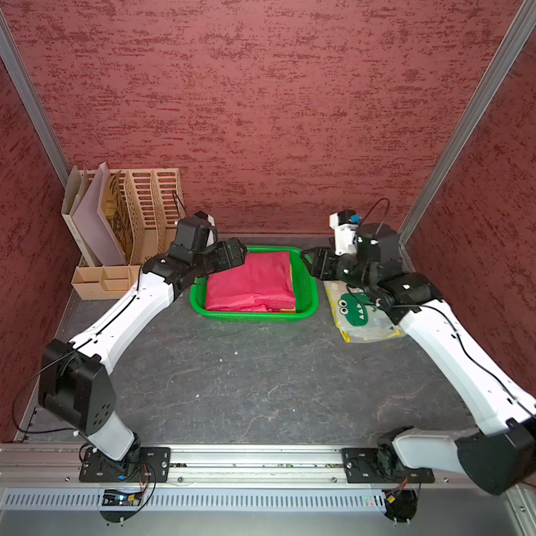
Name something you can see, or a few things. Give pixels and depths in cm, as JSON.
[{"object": "lilac folder", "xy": [102, 249], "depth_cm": 97.6}, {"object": "brown patterned book", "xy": [116, 211], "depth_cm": 103.2}]
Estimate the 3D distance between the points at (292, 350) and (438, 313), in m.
0.507
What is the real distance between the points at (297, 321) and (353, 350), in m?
0.178
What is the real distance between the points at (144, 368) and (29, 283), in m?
0.391
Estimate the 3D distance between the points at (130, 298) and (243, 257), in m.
0.320
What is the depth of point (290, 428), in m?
0.810
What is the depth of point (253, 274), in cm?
99.9
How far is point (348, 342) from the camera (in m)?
0.951
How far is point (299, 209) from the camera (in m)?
1.176
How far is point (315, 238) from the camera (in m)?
1.225
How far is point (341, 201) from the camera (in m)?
1.147
